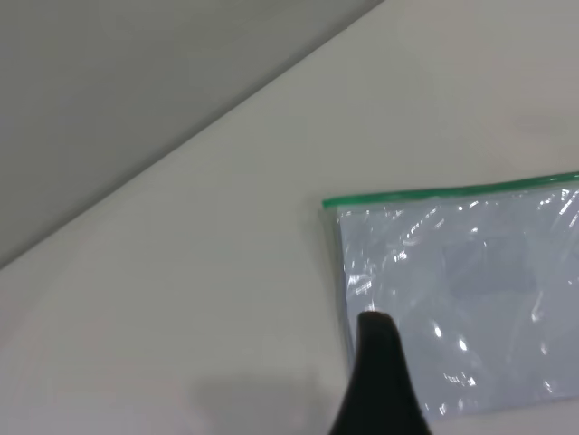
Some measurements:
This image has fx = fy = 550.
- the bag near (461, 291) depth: 0.59 m.
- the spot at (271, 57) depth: 0.63 m.
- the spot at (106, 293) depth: 0.58 m.
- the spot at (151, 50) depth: 0.48 m.
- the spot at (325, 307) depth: 0.57 m.
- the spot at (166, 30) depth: 0.48 m.
